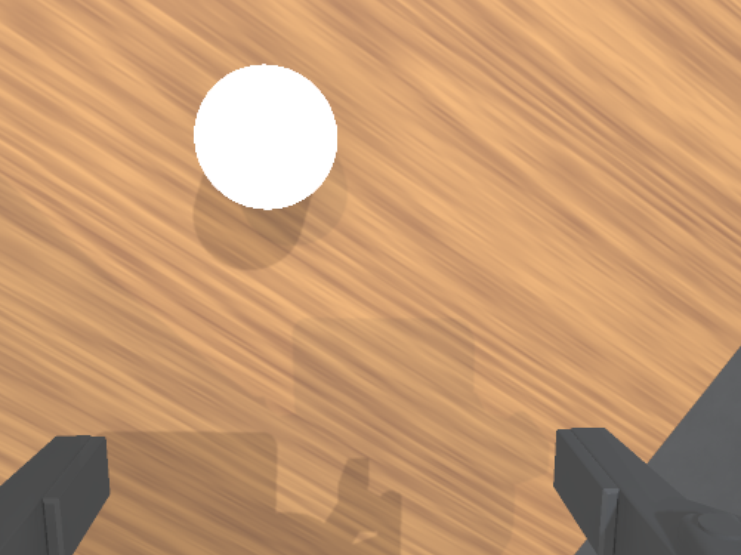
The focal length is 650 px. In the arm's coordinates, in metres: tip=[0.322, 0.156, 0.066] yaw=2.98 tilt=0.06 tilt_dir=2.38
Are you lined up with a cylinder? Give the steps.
Cylinder: pixel (265, 136)
Going straight down, the gripper lands at: (311, 261)
Offset right in the image ≈ -0.013 m
Offset up in the image ≈ 0.050 m
Image right, in the arm's axes = (cos(yaw), sin(yaw)) = (cos(2.98), sin(2.98)) = (-0.987, 0.161)
Image up, in the arm's axes = (-sin(yaw), cos(yaw)) = (-0.161, -0.987)
Move = offset right × image right + offset up × image up = -0.013 × (-0.987, 0.161) + 0.050 × (-0.161, -0.987) = (0.005, -0.051) m
Target = tip + move = (0.322, 0.156) + (0.005, -0.051) = (0.327, 0.105) m
Distance to move = √(0.005² + (-0.051)²) = 0.051 m
Lined up (within 0.02 m)? 0.051 ≥ 0.02, so no
